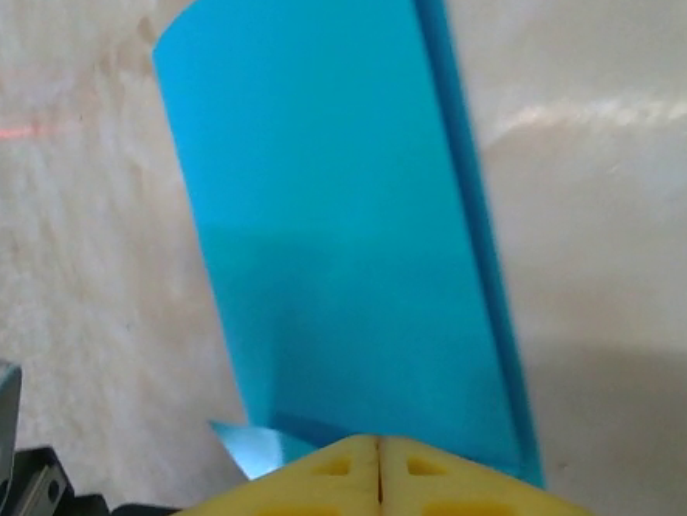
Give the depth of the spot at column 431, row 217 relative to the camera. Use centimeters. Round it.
11
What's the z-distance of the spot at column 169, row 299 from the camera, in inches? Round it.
8
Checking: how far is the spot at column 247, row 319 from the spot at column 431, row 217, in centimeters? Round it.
8
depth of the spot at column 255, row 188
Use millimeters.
150
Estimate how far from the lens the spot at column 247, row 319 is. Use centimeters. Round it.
17
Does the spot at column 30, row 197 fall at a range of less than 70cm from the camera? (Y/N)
Y
